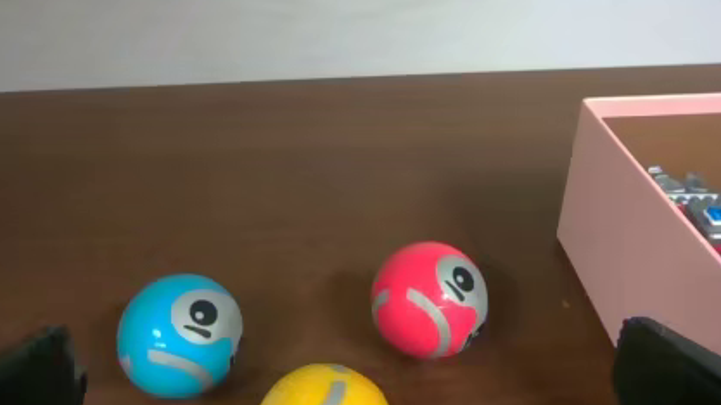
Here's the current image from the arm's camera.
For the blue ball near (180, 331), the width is 0.06 m.
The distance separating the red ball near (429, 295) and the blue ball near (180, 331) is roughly 0.12 m.
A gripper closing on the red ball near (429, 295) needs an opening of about 0.06 m.
